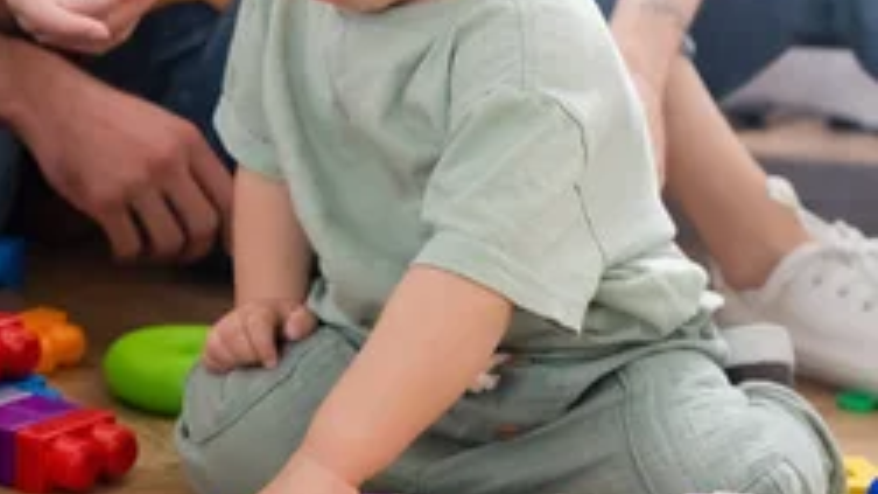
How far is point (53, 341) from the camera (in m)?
1.54
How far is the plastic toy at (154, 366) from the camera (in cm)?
145.8
